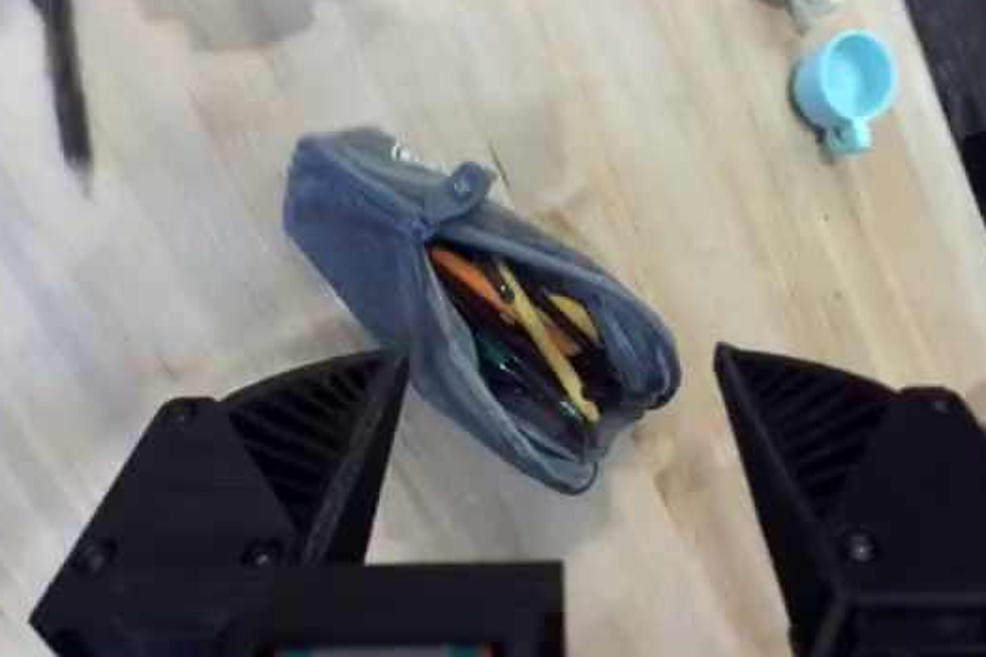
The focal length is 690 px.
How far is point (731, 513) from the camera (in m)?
0.46
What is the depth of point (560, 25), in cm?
41.4
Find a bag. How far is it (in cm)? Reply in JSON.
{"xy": [370, 203], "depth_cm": 30.7}
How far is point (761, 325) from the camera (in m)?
0.46
